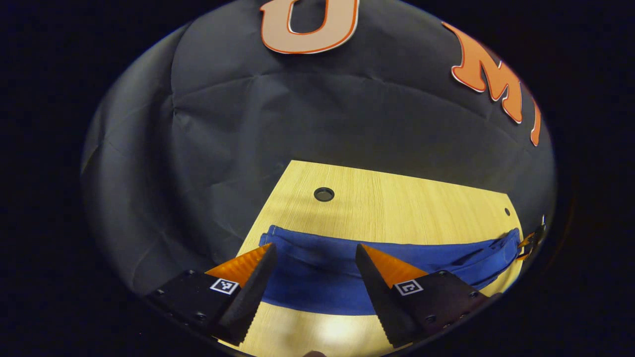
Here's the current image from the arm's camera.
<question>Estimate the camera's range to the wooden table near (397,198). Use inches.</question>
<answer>17.7</answer>
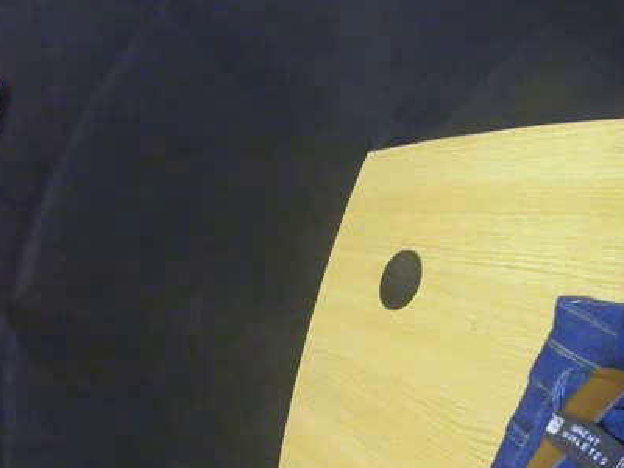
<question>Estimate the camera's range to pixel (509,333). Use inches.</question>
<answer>11.6</answer>
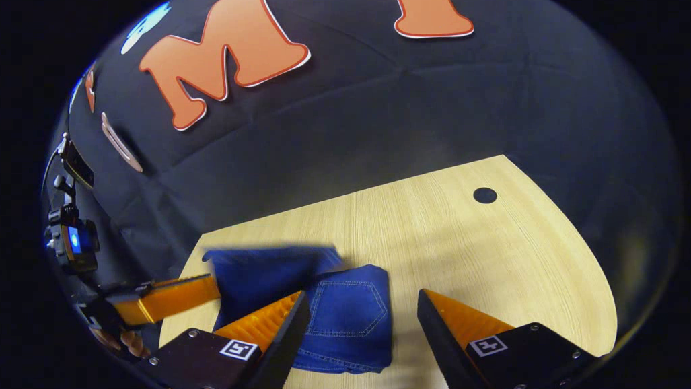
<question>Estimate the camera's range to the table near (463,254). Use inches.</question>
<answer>11.8</answer>
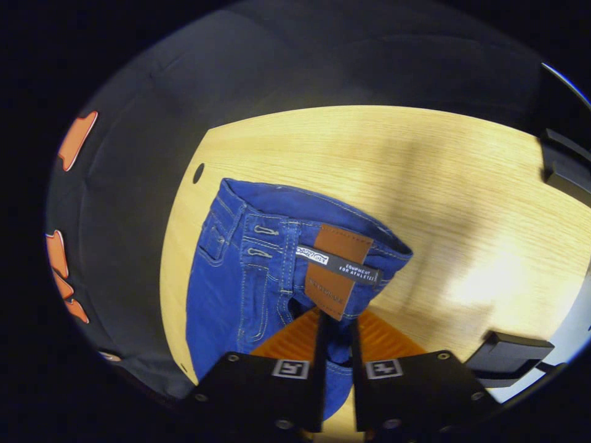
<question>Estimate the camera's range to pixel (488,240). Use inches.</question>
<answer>3.5</answer>
